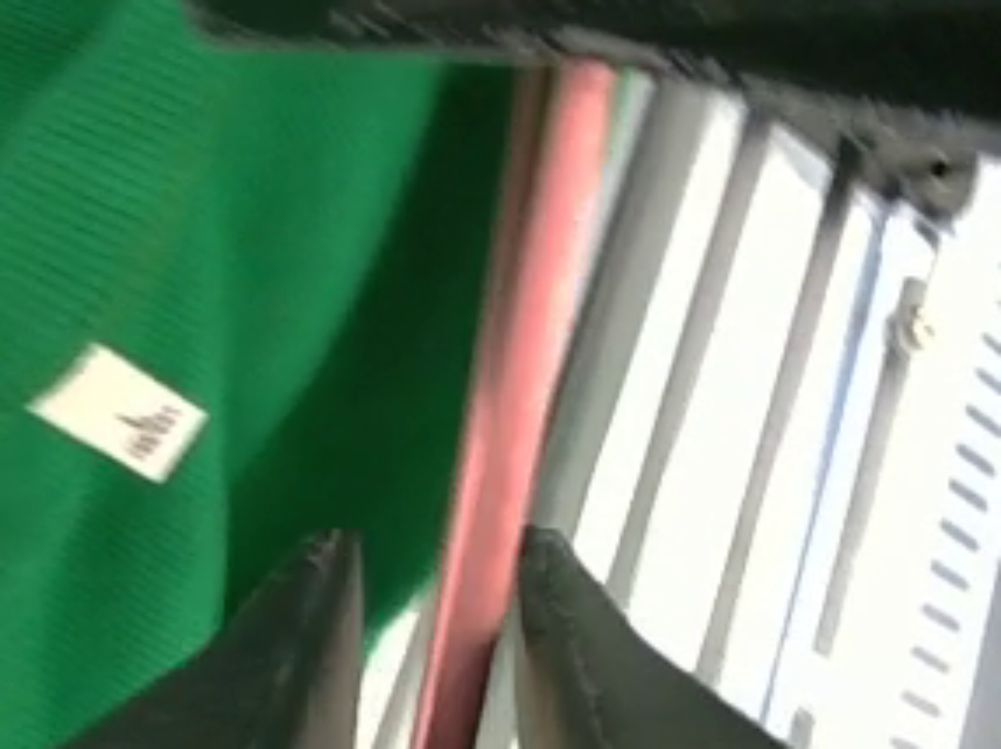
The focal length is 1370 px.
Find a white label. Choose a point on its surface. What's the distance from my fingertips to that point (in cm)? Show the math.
Where the fingertips would meet: pixel (432, 567), depth ≈ 14.9 cm
White label: pixel (113, 407), depth ≈ 19.3 cm
Ahead = object depth − fingertip depth = 19.3 − 14.9 = 4.4 cm
Right of the fingertips ≈ -4.5 cm
Down from the fingertips ≈ -1.7 cm
Straight-line distance = √(ahead² + right² + down²) = √(4.4² + (-4.5)² + (-1.7)²) = 6.5 cm
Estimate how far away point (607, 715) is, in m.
0.093
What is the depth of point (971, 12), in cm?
9.2
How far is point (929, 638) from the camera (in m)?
0.333
